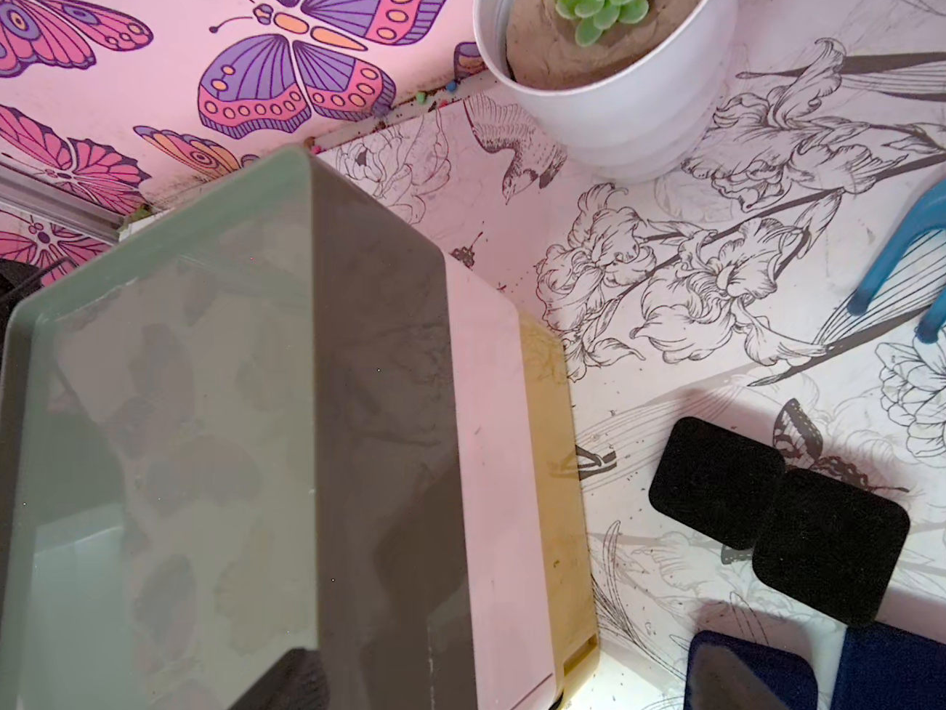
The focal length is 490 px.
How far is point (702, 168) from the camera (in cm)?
30.8
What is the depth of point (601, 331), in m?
0.323
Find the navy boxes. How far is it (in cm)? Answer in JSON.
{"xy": [915, 708], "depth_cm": 21.4}
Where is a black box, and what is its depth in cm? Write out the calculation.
Location: (717, 477)
Opposite edges: (697, 531), (736, 433)
Size in the image = sqrt((736 - 697)^2 + (531 - 433)^2) = 105 px
Actual size: about 5.3 cm
Distance from the camera = focal length * actual size / size in the image = 490 * 5.3 / 105 = 24.7 cm
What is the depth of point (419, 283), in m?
0.185
